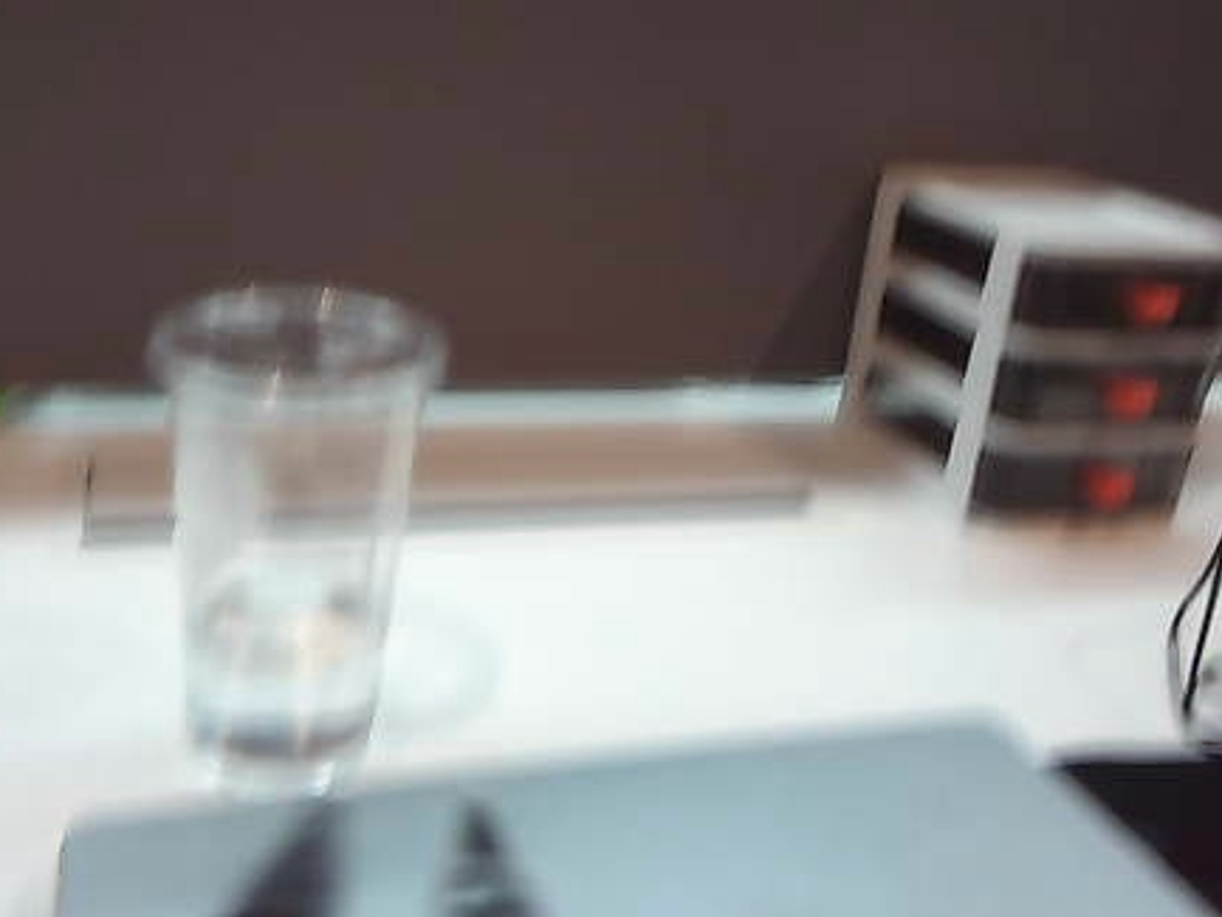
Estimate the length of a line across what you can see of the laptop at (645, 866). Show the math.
Real size ~ 33.2 cm
Endpoints: (60, 866), (1161, 866)
Size in pixels = 1161 - 60 = 1101 px
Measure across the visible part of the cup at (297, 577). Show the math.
Real size ~ 16.6 cm
Endpoints: (297, 286), (297, 777)
Size in pixels = 777 - 286 = 491 px
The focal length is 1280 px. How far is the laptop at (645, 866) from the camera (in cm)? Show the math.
Distance = focal length * real size / size in pixels = 1280 * 33.2 / 1101 = 38.6 cm
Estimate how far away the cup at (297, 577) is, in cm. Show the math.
Distance = focal length * real size / size in pixels = 1280 * 16.6 / 491 = 43.3 cm
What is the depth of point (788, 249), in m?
0.779
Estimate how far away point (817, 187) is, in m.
0.769
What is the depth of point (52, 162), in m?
0.644
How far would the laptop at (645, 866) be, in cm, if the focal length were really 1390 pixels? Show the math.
Distance = focal length * real size / size in pixels = 1390 * 33.2 / 1101 = 41.9 cm
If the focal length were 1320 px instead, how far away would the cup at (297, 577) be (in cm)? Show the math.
Distance = focal length * real size / size in pixels = 1320 * 16.6 / 491 = 44.6 cm
